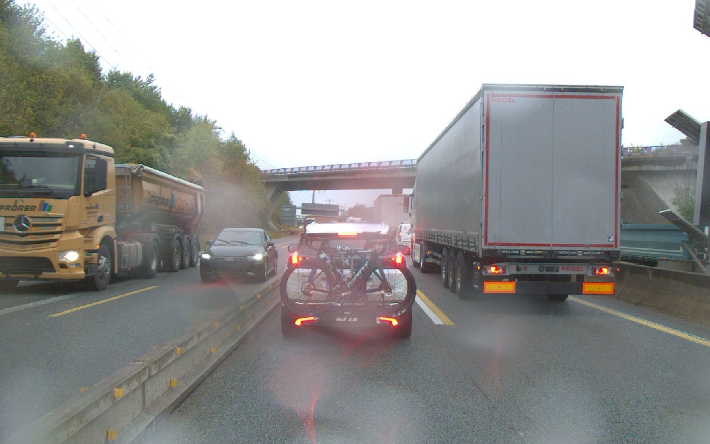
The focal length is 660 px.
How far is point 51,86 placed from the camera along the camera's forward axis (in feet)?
112

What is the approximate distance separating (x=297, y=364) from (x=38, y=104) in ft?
88.3

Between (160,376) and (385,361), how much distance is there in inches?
125

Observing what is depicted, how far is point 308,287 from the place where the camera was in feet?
25.8

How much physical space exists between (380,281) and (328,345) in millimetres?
1103

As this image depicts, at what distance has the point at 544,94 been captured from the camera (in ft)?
37.7

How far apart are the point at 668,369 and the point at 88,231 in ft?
40.8

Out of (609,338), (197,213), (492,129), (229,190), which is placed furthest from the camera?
(229,190)

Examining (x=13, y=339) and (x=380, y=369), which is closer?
(x=380, y=369)

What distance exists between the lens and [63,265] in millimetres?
15110

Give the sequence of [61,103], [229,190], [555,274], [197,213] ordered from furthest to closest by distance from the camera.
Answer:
[229,190] > [61,103] > [197,213] > [555,274]

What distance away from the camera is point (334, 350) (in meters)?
7.73

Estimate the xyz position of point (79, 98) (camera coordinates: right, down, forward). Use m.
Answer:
(-18.09, -7.72, 43.70)

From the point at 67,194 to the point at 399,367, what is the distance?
1048 cm

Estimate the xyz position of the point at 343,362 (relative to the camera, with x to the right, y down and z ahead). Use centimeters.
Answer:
(-13, 157, 768)

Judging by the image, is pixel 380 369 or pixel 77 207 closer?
pixel 380 369

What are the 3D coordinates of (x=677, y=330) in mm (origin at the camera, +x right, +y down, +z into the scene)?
(5063, 1617, 10129)

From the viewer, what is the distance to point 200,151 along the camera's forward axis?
6123cm

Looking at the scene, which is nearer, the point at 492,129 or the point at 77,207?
the point at 492,129

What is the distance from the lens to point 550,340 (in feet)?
29.5

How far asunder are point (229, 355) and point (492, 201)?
546cm

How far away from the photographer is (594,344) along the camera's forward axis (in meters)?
8.71

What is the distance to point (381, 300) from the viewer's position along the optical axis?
7.98m
